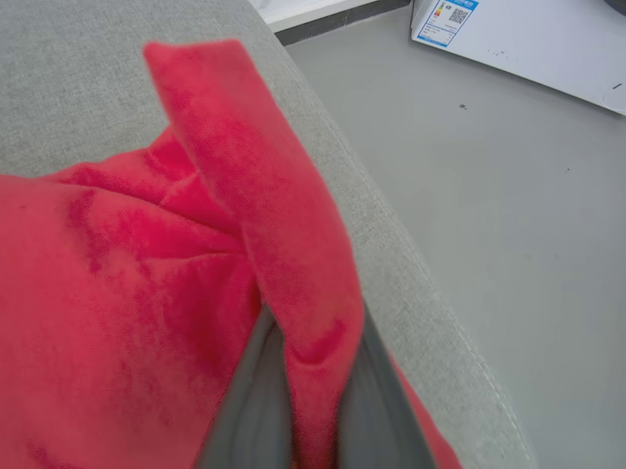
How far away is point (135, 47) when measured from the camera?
17.7 cm

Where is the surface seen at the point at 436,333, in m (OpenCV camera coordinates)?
(0.062, 0.050, 0.162)

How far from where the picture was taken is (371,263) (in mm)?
167

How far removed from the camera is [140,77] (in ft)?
0.555

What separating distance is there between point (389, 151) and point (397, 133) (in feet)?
0.127

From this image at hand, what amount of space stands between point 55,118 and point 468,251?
0.524 m

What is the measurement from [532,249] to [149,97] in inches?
23.04

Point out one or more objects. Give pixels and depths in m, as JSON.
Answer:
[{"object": "floor", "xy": [544, 228], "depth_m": 0.541}]

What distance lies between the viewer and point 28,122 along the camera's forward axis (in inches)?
5.76

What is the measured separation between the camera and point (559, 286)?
514mm

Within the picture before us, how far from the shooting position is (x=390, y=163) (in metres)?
0.536

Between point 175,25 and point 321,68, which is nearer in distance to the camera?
point 175,25

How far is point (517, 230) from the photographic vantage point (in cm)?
53.2

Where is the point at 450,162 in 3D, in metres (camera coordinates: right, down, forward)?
(0.238, -0.125, 0.552)

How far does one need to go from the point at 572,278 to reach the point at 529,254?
8.6 cm

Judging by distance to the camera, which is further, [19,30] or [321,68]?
[321,68]

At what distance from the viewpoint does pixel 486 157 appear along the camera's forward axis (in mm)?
563
